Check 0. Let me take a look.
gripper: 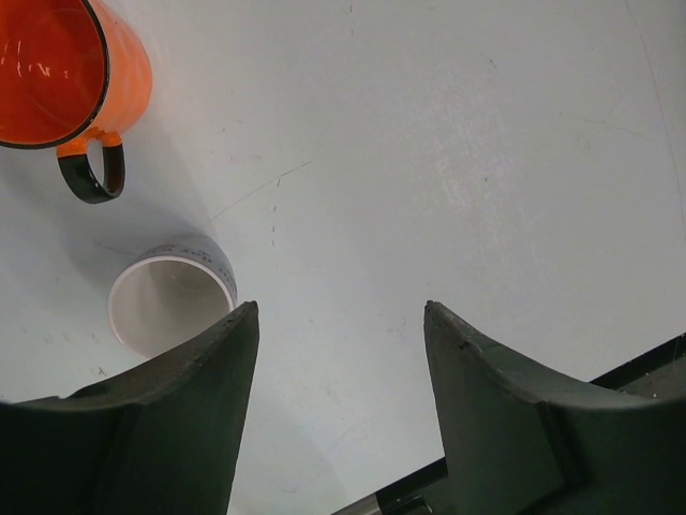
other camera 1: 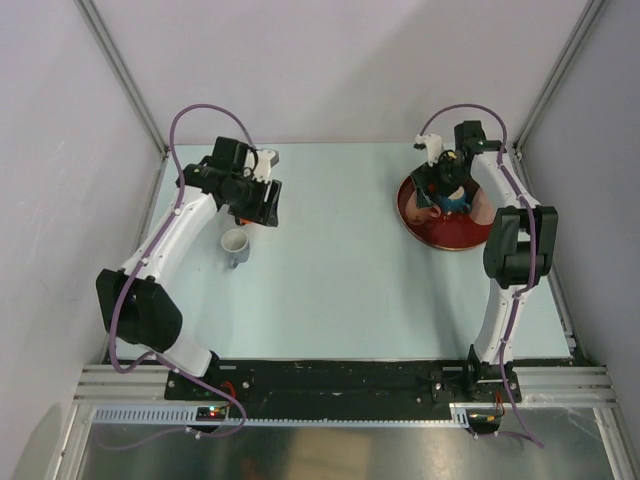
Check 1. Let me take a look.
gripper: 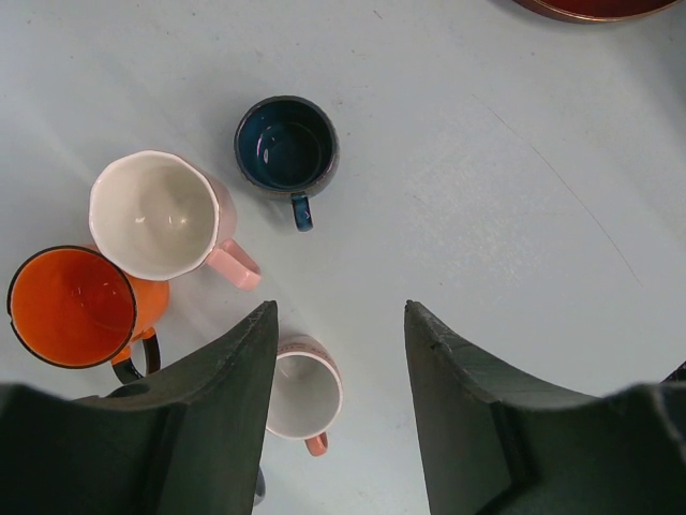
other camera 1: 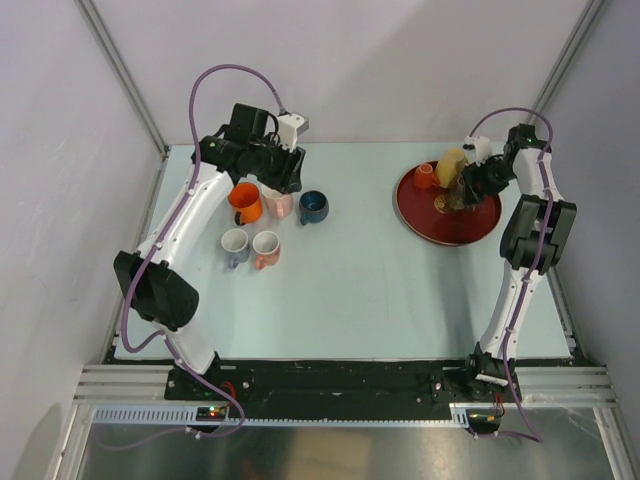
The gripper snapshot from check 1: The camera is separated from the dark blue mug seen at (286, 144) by 14.7 inches.
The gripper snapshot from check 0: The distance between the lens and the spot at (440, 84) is 12.1 inches.
